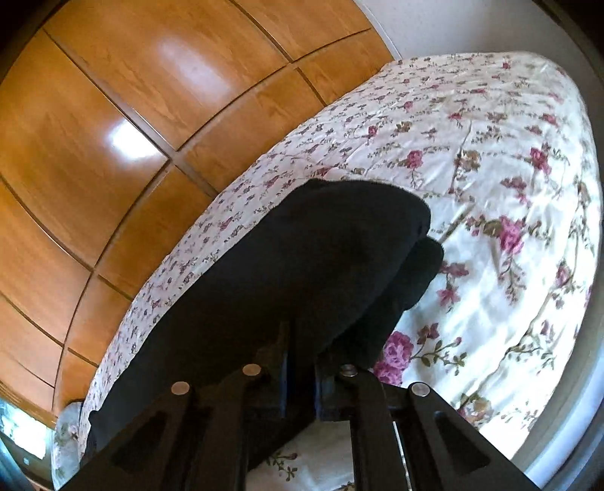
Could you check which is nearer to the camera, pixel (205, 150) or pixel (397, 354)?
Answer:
pixel (397, 354)
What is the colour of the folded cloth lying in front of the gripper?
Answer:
Black
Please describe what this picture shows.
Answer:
The picture shows a dark gripper at a piece of black fabric lying on a white floral-patterned cover, with glossy brown wooden panels in the background.
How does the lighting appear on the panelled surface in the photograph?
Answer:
A bright reflection of light is visible on the glossy panels.
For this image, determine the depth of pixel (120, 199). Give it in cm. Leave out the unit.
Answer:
42.9
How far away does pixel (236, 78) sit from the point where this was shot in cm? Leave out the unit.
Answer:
42.0
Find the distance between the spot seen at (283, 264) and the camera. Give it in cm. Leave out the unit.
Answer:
15.2
